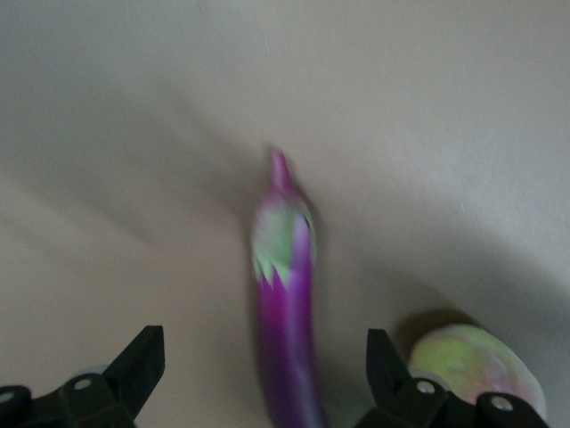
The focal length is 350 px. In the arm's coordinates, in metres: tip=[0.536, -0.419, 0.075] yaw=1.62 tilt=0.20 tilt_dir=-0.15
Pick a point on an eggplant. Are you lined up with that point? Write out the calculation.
Eggplant: at (288, 304)
Where the gripper would land: (273, 298)
Error right in the picture ≈ 0.008 m
Error up in the picture ≈ -0.004 m
Picture right, in the arm's axes = (cos(yaw), sin(yaw)) = (cos(1.62), sin(1.62)) = (-0.049, 0.999)
Picture up, in the arm's axes = (-sin(yaw), cos(yaw)) = (-0.999, -0.049)
Move = error right × picture right + error up × picture up = 0.008 × (-0.049, 0.999) + (-0.004) × (-0.999, -0.049) = (0.004, 0.008) m
Target = tip + move = (0.536, -0.419) + (0.004, 0.008) = (0.540, -0.411) m
Length of the move = √(0.004² + 0.008²) = 0.009 m
Lined up (within 0.02 m)? 0.009 < 0.02, so yes
